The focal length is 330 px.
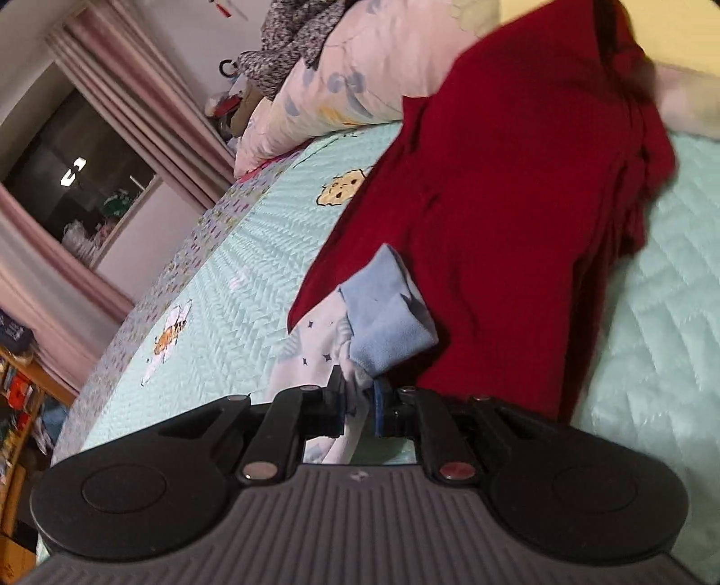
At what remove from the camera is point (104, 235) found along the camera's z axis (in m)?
1.918

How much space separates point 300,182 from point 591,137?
487 mm

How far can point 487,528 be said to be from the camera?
0.041 metres

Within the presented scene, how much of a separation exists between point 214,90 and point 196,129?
0.365m

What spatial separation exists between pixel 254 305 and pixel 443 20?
0.353 m

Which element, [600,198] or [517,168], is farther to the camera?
[517,168]

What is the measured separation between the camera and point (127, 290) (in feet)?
6.399

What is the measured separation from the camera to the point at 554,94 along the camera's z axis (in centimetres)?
15.3

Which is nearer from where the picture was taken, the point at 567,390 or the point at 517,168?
the point at 567,390

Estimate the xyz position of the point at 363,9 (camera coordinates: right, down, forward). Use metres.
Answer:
(0.005, -0.394, 0.343)

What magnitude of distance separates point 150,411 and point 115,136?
104.73 inches

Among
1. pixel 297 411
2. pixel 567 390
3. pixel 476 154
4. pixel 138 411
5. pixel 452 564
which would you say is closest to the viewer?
pixel 452 564

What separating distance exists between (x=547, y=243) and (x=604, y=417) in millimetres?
74

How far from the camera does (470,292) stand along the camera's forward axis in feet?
0.465

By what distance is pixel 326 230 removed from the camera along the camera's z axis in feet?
1.131

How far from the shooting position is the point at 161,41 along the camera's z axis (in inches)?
62.23

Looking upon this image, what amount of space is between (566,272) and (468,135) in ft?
0.447

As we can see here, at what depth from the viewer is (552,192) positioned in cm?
13.7

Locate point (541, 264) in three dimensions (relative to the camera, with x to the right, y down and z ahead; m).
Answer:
(0.072, -0.011, 0.120)

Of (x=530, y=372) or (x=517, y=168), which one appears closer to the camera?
(x=530, y=372)

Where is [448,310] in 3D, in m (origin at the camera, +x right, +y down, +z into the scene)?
(0.039, 0.007, 0.143)

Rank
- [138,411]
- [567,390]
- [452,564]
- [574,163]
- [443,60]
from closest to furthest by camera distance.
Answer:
[452,564], [567,390], [574,163], [443,60], [138,411]

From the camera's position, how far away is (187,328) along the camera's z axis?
1.538 ft
